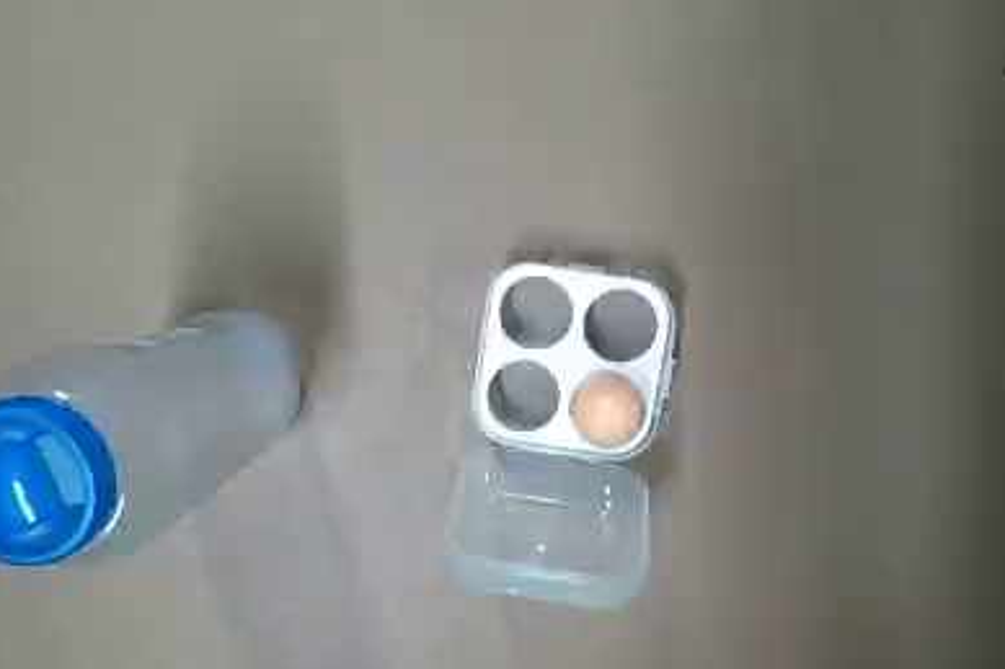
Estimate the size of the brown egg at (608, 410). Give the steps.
Actual size ≈ 4.2 cm
Endpoints: (608, 373), (608, 448)
Apparent size = 448 − 373 = 75 px
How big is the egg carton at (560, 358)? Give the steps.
Actual size ≈ 10.8 cm
Endpoints: (478, 348), (670, 373)
Apparent size = √((670 − 478)² + (373 − 348)²) = 194 px
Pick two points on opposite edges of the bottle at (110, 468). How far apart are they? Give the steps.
Actual size ≈ 8.7 cm
Endpoints: (80, 346), (131, 549)
Apparent size = √((131 − 80)² + (549 − 346)²) = 209 px
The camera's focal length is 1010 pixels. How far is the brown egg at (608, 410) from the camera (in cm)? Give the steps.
Distance from the camera = focal length × actual size ÷ apparent size = 1010 × 4.2 ÷ 75 = 56.6 cm
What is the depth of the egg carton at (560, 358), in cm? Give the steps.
Distance from the camera = focal length × actual size ÷ apparent size = 1010 × 10.8 ÷ 194 = 56.2 cm
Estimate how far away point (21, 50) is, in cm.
55.9
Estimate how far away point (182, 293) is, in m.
0.588
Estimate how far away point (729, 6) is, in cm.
53.6
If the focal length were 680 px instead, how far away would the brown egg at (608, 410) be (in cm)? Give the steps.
Distance from the camera = focal length × actual size ÷ apparent size = 680 × 4.2 ÷ 75 = 38.1 cm
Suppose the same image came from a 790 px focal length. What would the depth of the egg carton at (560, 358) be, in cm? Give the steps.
Distance from the camera = focal length × actual size ÷ apparent size = 790 × 10.8 ÷ 194 = 44.0 cm
